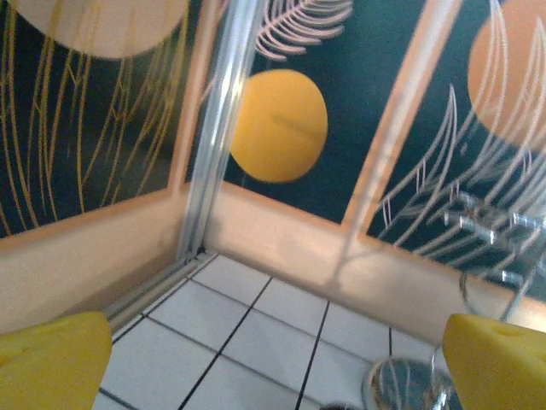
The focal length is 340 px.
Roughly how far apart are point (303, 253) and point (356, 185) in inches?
5.71

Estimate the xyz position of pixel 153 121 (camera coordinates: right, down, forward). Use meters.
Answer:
(-0.147, -0.106, 0.418)

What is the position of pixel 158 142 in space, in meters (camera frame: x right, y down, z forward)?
(-0.149, -0.085, 0.442)

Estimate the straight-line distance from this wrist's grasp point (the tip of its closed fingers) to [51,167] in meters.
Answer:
0.301

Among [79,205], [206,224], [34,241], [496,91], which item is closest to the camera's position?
[34,241]

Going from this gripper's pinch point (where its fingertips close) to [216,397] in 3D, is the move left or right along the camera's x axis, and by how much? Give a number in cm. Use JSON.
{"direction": "left", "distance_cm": 5.5}

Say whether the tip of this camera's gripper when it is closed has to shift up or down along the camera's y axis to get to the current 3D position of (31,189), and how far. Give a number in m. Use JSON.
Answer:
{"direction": "up", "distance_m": 0.050}

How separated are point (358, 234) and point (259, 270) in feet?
0.614

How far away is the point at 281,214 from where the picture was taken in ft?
1.881

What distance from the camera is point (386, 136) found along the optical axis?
1.631ft

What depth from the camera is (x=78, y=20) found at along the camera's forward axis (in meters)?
0.280

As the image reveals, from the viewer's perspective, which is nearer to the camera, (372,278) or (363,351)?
(363,351)

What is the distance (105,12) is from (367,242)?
0.452 metres

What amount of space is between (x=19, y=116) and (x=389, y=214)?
469mm

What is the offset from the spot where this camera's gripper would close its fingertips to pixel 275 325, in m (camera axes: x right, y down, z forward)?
(0.005, 0.124, 0.358)

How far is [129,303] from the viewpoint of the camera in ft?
1.387

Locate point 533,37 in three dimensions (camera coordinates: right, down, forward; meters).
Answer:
(0.326, -0.211, 0.417)

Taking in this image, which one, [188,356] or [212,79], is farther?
[212,79]

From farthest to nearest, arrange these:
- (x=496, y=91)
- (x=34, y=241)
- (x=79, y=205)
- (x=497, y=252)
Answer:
(x=497, y=252) > (x=496, y=91) > (x=79, y=205) > (x=34, y=241)

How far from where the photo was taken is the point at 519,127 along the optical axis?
444 mm

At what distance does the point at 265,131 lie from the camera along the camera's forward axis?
21.65 inches

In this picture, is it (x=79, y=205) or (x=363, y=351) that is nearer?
(x=79, y=205)

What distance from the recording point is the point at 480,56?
437 mm

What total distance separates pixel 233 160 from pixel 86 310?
312 mm

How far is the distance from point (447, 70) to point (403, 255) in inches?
10.81

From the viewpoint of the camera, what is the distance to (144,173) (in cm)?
43.9

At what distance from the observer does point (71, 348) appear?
7.7cm
